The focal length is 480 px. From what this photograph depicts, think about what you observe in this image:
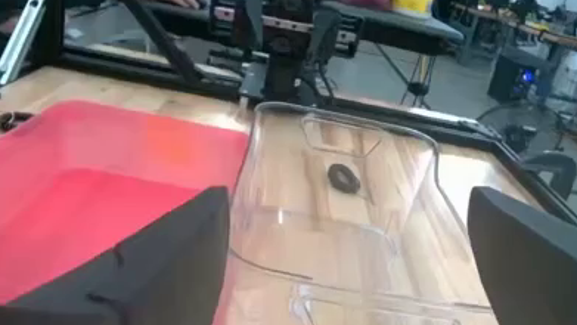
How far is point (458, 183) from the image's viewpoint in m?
0.63

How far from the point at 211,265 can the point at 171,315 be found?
19 mm

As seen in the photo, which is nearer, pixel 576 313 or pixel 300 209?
pixel 576 313

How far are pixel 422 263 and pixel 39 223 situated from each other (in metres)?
0.33

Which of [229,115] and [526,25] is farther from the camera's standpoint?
[526,25]

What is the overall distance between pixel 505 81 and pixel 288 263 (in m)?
4.34

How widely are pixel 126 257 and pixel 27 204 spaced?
387 mm

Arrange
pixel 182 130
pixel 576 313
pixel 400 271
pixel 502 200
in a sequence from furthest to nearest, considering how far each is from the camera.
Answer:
1. pixel 182 130
2. pixel 400 271
3. pixel 502 200
4. pixel 576 313

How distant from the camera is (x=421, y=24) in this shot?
1.04 meters

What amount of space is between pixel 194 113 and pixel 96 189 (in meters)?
0.25

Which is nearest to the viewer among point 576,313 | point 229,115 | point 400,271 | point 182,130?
point 576,313

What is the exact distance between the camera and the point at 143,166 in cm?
47.8

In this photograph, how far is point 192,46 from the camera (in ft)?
3.53

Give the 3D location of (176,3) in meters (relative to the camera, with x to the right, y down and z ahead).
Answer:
(-0.253, -0.359, 1.066)

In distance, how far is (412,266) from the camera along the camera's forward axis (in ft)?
1.43

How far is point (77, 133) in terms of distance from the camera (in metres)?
0.46

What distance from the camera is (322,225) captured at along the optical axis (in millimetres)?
472

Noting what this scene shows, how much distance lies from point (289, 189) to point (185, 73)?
0.32 m

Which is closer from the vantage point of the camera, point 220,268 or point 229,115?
point 220,268

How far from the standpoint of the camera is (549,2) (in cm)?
463.9

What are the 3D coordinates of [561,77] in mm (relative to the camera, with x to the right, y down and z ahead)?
(2464, -762, 4141)

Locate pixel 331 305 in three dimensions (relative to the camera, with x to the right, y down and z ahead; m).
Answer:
(0.033, 0.107, 0.369)

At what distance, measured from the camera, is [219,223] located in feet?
0.31
